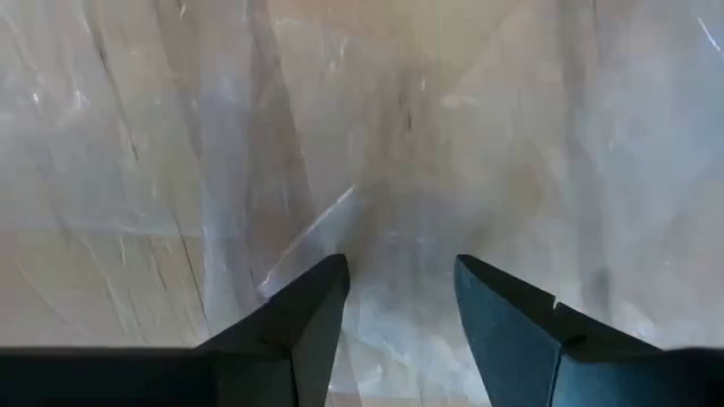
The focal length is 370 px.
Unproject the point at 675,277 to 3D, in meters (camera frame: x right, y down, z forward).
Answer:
(0.088, 0.020, 0.102)

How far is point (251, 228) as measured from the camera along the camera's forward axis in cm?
8.7

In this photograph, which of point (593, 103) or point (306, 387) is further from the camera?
point (593, 103)

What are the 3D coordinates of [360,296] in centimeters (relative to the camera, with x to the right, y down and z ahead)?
(-0.1, 2.3, 9.3)

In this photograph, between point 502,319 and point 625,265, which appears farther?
point 625,265

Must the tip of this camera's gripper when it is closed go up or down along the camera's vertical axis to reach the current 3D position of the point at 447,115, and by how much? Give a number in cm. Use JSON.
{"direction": "up", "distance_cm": 4.1}

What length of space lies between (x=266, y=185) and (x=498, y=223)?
0.192ft

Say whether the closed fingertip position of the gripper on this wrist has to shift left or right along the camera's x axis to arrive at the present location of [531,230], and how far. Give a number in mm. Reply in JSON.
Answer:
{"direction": "right", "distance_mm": 33}

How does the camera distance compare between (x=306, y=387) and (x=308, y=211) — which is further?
(x=308, y=211)

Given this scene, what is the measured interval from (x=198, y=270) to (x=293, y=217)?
26 mm

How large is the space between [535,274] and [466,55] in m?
0.059

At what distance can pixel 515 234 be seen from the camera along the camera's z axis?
0.311 feet

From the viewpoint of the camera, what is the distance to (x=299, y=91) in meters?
0.083

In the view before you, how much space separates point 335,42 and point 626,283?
0.100 metres

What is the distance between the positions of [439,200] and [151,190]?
68 millimetres

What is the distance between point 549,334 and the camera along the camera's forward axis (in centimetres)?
6.1

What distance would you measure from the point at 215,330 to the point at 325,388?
3.2 cm

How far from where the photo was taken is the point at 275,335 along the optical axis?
0.060 m

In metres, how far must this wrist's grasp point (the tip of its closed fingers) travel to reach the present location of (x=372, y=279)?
0.019

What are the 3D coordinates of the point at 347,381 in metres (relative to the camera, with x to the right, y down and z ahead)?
(-0.004, 0.046, 0.097)

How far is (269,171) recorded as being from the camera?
8.5cm

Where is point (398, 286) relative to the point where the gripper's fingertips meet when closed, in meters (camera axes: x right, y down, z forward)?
(-0.001, 0.001, -0.016)

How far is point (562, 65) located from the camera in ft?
0.291

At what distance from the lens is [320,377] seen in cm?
7.4

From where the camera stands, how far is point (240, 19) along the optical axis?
0.079m
